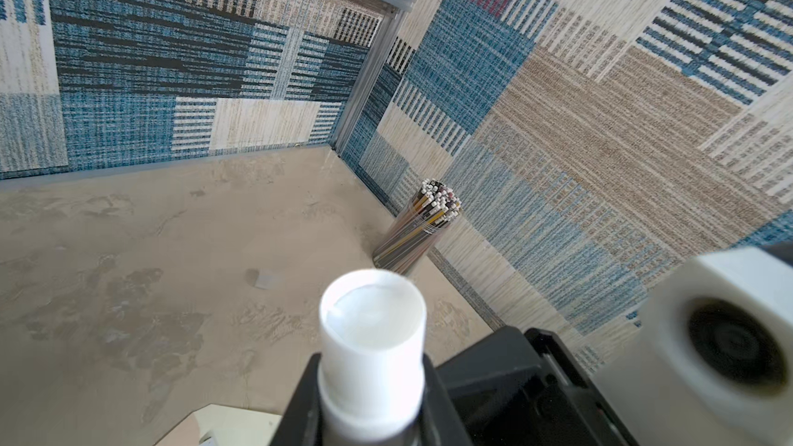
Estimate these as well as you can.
The real width of the white cap located at (371, 382) is roughly 0.021 m.
In this image, the depth of the white cap located at (371, 382) is roughly 0.061 m.
